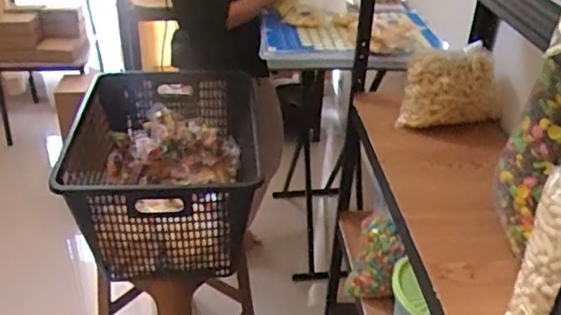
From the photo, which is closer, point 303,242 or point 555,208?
point 555,208

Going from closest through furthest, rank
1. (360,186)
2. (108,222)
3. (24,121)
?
(108,222) < (360,186) < (24,121)

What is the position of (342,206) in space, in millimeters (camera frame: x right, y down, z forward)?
(175, 139, 1581)

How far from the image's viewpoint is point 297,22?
5.430ft

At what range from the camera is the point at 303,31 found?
165.1 centimetres

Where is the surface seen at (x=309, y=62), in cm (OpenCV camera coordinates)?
(7.1, -23.2, 137.9)

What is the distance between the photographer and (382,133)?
1193 mm

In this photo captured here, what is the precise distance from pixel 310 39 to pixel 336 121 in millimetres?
1099

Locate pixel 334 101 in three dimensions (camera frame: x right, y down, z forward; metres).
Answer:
(0.262, -0.276, 2.753)

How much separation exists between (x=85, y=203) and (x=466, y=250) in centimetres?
71.9

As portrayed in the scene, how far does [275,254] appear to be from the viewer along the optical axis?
2.076 meters

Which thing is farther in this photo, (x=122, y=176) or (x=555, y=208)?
(x=122, y=176)

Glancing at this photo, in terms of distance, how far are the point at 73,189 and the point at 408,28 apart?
982 mm

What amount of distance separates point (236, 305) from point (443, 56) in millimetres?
951

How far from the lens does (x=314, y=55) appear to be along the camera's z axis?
146.7 cm

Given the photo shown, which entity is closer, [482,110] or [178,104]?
[482,110]

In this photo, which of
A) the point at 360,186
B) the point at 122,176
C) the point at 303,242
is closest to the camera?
the point at 122,176

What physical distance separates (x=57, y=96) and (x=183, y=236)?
4.123 feet

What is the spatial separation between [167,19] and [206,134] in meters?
0.915

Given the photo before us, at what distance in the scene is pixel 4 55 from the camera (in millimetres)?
2114

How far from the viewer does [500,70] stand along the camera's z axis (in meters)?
1.231

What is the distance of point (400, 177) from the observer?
1.065 m

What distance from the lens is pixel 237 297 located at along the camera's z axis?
66.46 inches
